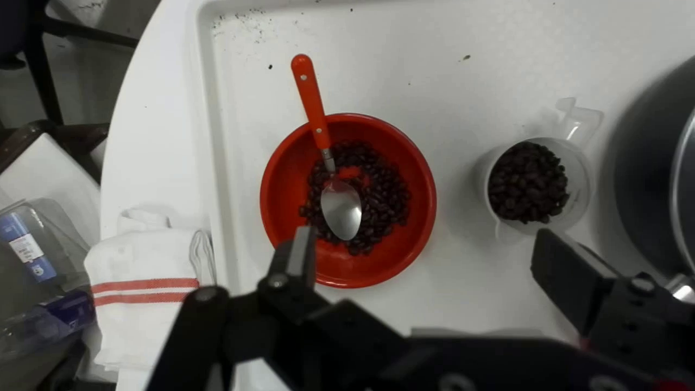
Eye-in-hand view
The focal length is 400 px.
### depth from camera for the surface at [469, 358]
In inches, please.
~3.5 in

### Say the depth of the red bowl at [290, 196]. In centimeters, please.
~40.1 cm

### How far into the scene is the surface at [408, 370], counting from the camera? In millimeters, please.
~76 mm

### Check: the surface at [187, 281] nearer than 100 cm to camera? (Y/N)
Y

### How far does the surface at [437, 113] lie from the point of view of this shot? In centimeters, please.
~39.8 cm

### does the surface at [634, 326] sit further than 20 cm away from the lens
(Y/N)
N

